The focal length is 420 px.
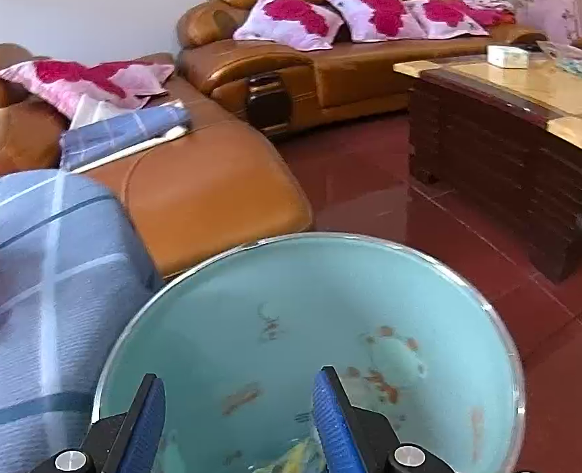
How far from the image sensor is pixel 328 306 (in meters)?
0.305

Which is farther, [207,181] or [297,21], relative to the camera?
[297,21]

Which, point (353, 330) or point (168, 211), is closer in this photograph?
point (353, 330)

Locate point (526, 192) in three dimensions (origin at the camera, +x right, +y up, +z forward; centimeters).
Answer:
(67.8, 13.9, 105.5)

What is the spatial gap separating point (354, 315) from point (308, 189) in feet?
4.238

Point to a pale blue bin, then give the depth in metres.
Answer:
(375, 307), 0.294 metres

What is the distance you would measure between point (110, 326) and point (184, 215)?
61.6cm

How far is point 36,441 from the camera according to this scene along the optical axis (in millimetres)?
151

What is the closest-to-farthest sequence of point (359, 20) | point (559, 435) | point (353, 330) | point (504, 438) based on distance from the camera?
point (504, 438) < point (353, 330) < point (559, 435) < point (359, 20)

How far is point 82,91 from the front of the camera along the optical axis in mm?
1256

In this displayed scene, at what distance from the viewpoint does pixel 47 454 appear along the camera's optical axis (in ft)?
0.489

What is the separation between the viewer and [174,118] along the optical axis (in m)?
1.075

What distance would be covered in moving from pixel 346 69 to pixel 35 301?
72.89 inches

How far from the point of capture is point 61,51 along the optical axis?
80.94 inches

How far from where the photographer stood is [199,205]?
84.0cm

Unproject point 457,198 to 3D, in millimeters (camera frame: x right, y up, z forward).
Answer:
(603, 146, 1424)

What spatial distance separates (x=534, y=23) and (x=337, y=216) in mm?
2963

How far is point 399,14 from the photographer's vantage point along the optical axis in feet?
6.959
